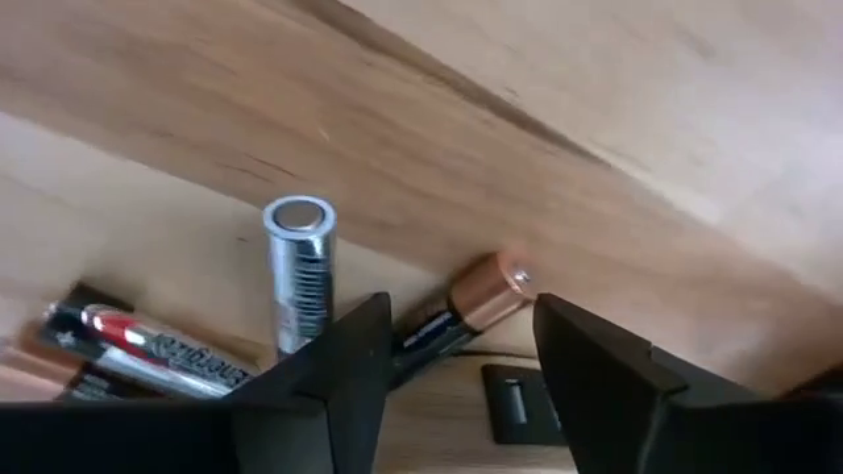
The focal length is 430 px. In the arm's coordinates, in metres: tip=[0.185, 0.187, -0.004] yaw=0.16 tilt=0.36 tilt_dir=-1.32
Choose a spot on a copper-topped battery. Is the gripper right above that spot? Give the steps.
Copper-topped battery: at (460, 310)
Spot straight below the gripper: (468, 312)
Gap right in the picture ≈ -0.002 m
Gap up in the picture ≈ 0.004 m
Picture right, in the arm's axes = (cos(yaw), sin(yaw)) = (cos(0.16), sin(0.16)) = (0.987, 0.159)
Picture up, in the arm's axes = (-sin(yaw), cos(yaw)) = (-0.159, 0.987)
Move = gap right × picture right + gap up × picture up = -0.002 × (0.987, 0.159) + 0.004 × (-0.159, 0.987) = (-0.003, 0.004) m
New position = tip + move = (0.185, 0.187) + (-0.003, 0.004) = (0.182, 0.191) m
Length of the move = √((-0.003)² + 0.004²) = 0.005 m
Lined up (within 0.02 m)? 0.005 < 0.02, so yes
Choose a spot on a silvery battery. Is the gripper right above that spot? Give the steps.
Silvery battery: at (297, 263)
Spot straight below the gripper: (468, 312)
Gap right in the picture ≈ -0.036 m
Gap up in the picture ≈ 0.026 m
Picture right, in the arm's axes = (cos(yaw), sin(yaw)) = (cos(0.16), sin(0.16)) = (0.987, 0.159)
Picture up, in the arm's axes = (-sin(yaw), cos(yaw)) = (-0.159, 0.987)
Move = gap right × picture right + gap up × picture up = -0.036 × (0.987, 0.159) + 0.026 × (-0.159, 0.987) = (-0.040, 0.020) m
New position = tip + move = (0.185, 0.187) + (-0.040, 0.020) = (0.145, 0.207) m
Length of the move = √((-0.040)² + 0.020²) = 0.045 m
Lined up (within 0.02 m)? 0.045 ≥ 0.02, so no
